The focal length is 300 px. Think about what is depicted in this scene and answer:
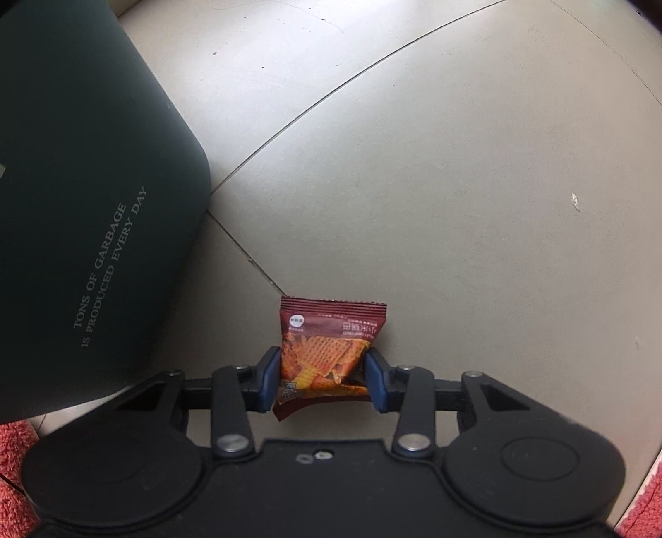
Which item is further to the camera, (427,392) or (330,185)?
(330,185)

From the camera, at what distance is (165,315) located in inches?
7.13

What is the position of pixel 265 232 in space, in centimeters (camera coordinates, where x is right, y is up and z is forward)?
(-3.7, 3.6, 17.6)

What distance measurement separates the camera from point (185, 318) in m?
0.18

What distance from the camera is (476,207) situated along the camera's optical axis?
0.15m

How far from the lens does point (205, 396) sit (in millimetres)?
85

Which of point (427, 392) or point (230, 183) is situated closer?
point (427, 392)

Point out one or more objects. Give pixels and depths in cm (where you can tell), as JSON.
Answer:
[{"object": "dark red snack packet", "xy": [327, 347], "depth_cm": 12.2}, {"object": "red fluffy mat", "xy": [11, 450]}]

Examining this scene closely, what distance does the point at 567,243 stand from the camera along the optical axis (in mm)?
148

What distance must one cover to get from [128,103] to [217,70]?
149mm

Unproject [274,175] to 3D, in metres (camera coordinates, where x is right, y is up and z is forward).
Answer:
(-0.032, 0.073, 0.175)

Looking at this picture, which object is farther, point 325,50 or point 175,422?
point 325,50

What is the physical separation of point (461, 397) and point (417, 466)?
0.127 ft

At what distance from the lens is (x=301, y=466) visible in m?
0.05

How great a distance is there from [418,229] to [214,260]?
0.416ft

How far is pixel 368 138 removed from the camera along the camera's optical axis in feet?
0.54

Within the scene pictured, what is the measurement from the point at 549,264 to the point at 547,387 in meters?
0.08

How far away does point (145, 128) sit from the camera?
99mm
